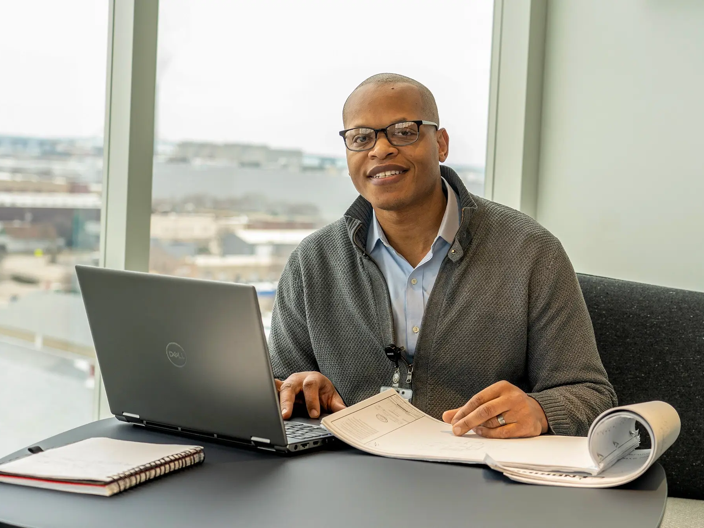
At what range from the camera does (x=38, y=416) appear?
6.89 ft

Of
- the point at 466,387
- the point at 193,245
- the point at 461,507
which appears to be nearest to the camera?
the point at 461,507

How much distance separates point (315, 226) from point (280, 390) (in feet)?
3.73

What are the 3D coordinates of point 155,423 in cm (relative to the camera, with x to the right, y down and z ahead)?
(-33, 27, 142)

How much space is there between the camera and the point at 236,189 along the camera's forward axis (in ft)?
7.87

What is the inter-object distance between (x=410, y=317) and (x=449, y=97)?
4.67 feet

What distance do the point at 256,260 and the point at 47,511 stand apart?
146cm

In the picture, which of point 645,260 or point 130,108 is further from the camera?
point 645,260

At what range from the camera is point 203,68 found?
229 centimetres

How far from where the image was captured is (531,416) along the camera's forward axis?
4.62 feet

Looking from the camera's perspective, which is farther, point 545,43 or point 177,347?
point 545,43

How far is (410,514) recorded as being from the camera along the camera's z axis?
1049 mm

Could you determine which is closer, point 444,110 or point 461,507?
point 461,507

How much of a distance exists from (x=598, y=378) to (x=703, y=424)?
1.74 feet

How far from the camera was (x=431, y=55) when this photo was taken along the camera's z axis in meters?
3.02

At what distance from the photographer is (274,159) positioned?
2483 millimetres

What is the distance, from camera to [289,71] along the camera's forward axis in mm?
2519

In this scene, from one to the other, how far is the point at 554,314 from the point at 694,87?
120 centimetres

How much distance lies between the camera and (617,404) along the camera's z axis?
2.10 metres

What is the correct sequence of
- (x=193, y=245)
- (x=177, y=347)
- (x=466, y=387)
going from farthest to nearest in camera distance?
(x=193, y=245)
(x=466, y=387)
(x=177, y=347)

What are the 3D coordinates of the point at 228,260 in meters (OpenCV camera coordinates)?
(-0.35, -0.01, 2.40)

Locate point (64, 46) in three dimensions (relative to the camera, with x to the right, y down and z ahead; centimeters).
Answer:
(-71, -53, 206)

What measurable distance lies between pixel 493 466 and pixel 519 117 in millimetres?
2040
